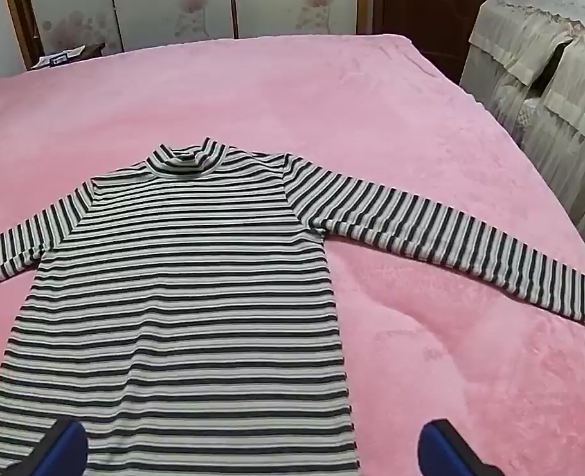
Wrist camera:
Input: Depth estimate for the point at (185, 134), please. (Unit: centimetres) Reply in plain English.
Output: In this image, the depth of the point at (185, 134) is roughly 81.1 cm.
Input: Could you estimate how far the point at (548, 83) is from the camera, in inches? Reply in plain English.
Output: From the lens, the point at (548, 83) is about 47.8 in away.
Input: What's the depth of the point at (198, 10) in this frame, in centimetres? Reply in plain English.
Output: The range from the camera to the point at (198, 10) is 197.7 cm.
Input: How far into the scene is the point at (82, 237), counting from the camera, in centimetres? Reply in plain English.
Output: From the viewpoint of this photo, the point at (82, 237) is 55.5 cm away.
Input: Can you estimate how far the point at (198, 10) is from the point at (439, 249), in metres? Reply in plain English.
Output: The distance of the point at (439, 249) from the point at (198, 10) is about 2.110 m.
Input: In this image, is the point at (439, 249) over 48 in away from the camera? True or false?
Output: False
